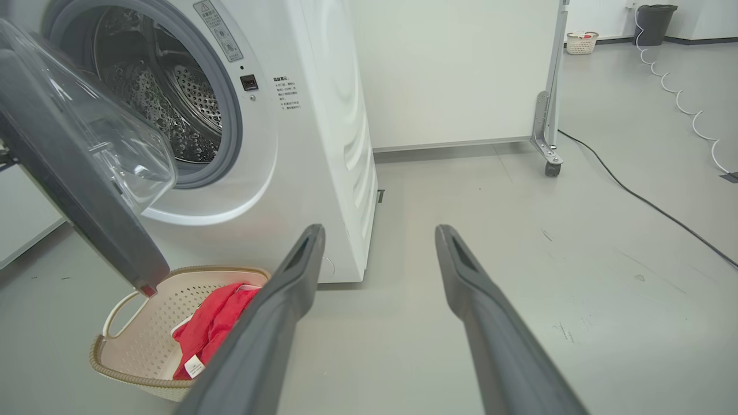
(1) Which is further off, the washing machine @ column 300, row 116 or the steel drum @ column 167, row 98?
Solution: The steel drum, it's more distant.
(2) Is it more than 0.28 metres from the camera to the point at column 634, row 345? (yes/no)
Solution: yes
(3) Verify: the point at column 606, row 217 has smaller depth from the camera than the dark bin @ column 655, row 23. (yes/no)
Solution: yes
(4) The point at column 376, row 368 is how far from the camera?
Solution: I'd estimate 47.5 centimetres.
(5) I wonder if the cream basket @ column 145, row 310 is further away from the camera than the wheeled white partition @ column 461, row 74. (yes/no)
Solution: no
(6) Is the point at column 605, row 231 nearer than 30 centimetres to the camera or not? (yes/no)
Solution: no
